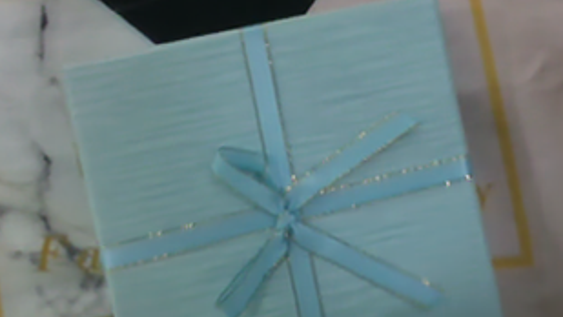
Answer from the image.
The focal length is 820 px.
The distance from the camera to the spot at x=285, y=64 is 338 mm.
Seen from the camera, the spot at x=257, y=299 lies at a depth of 344 mm.
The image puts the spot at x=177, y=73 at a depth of 338 mm.
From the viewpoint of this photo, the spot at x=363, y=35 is 337 mm away.
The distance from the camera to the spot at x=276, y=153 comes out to 339 mm.
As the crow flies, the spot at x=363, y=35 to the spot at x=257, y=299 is 117 mm.
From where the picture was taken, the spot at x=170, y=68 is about 337 mm away.
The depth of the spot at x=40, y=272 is 404 mm.
